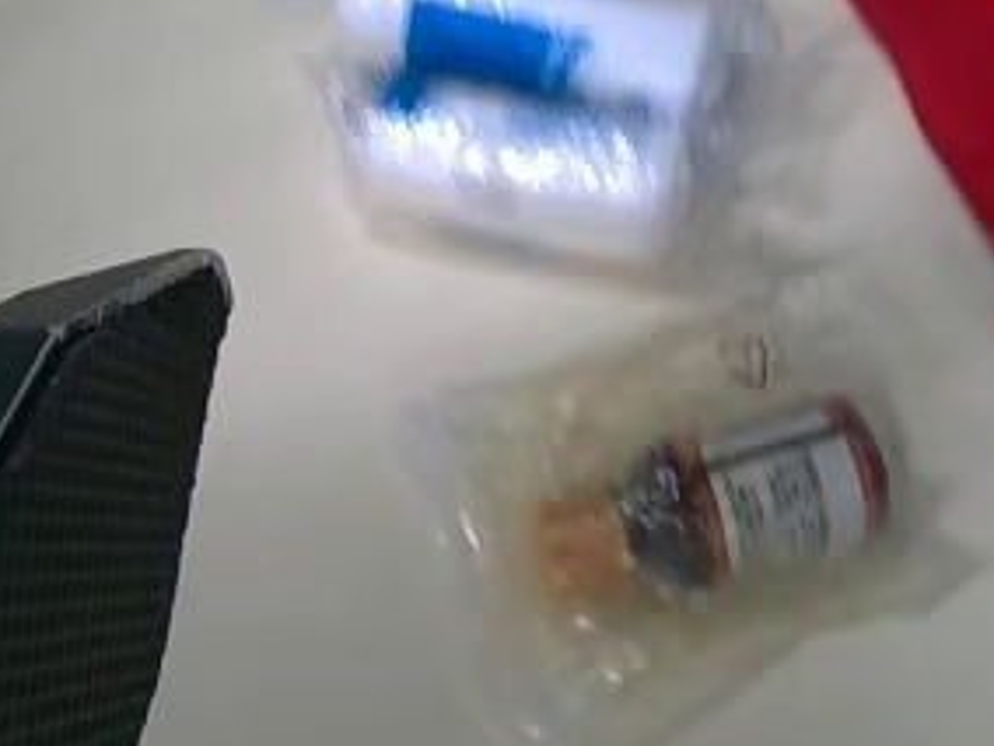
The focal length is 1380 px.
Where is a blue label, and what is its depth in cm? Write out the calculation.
Pixel: (456, 43)
Edges: (409, 32), (576, 71)
Apparent size = sqrt((576 - 409)^2 + (71 - 32)^2) = 171 px
Real size ≈ 3.7 cm
Distance = focal length * real size / apparent size = 1380 * 3.7 / 171 = 29.9 cm
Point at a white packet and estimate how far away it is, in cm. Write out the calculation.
Pixel: (659, 509)
Edges: (471, 614), (913, 467)
Apparent size = sqrt((913 - 471)^2 + (614 - 467)^2) = 466 px
Real size ≈ 8.9 cm
Distance = focal length * real size / apparent size = 1380 * 8.9 / 466 = 26.4 cm
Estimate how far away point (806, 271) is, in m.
0.290
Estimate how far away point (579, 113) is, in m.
0.289
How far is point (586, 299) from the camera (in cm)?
28.3
